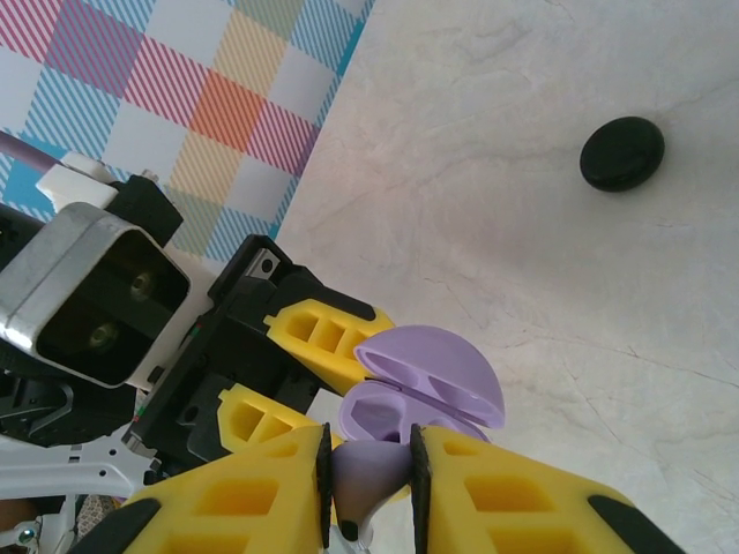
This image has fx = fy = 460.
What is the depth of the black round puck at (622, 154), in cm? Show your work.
Real size ≈ 4.7 cm
Endpoints: (597, 129), (647, 179)
Size in pixels = √((647 - 597)² + (179 - 129)²) = 71 px
Distance = focal length × real size / size in pixels = 460 × 4.7 / 71 = 30.5 cm
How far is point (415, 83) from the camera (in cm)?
51.5
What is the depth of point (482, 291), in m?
0.366
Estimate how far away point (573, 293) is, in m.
0.305
